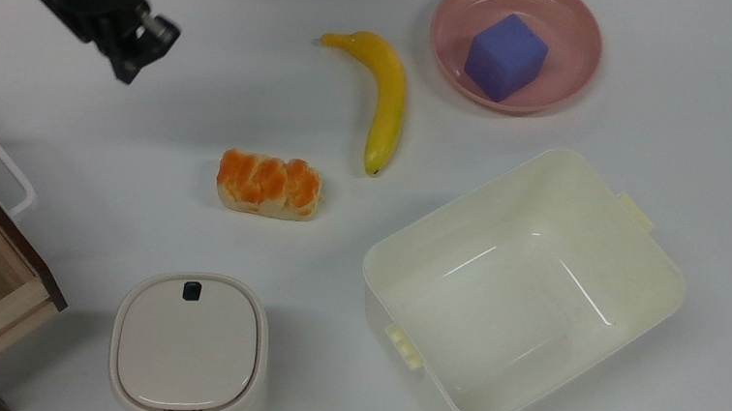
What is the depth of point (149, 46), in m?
0.690
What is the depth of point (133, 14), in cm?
66.4
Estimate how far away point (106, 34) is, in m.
0.696
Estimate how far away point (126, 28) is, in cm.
68.5
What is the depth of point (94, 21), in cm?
70.0
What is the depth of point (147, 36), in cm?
69.1
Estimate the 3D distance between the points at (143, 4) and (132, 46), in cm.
6.1
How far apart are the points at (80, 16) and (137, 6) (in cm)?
5.5
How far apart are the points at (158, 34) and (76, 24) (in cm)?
8.9
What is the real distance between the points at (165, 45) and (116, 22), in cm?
4.2
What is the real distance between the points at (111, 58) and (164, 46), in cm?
8.5
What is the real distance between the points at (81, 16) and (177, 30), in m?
0.076
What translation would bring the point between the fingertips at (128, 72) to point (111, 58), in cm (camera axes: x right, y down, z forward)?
-0.7, -0.5, -3.3
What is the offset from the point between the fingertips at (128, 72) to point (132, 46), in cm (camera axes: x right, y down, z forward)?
1.5, -1.1, -5.2
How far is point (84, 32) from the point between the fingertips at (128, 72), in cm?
6.2
